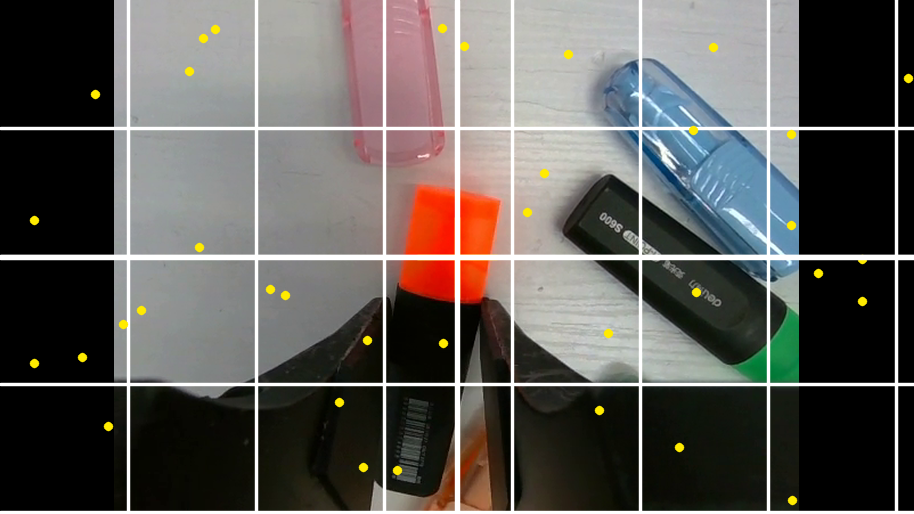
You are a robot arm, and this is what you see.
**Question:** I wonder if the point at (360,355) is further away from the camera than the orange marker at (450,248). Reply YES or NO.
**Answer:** NO

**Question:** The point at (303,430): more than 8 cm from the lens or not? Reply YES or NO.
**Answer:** NO

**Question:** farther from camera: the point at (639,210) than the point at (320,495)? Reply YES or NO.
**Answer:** YES

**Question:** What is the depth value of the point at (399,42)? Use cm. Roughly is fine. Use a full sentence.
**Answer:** Measured from the camera, the point at (399,42) is 12 cm away.

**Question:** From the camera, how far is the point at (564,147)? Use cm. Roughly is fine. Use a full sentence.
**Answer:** The camera's distance to the point at (564,147) comes out to 14 cm.

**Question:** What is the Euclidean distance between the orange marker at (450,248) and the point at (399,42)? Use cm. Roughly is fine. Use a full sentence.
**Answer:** Going straight from the orange marker at (450,248) to the point at (399,42) covers 6 cm.

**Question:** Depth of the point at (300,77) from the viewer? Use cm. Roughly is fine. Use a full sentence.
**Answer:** Measured from the camera, the point at (300,77) is 13 cm away.

